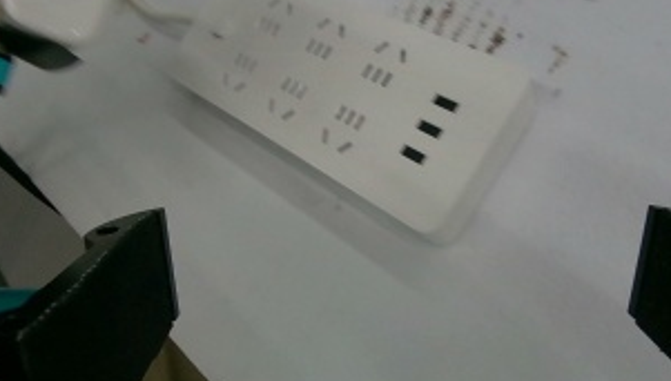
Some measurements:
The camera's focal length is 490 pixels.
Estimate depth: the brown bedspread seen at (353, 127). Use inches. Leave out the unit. brown bedspread not visible
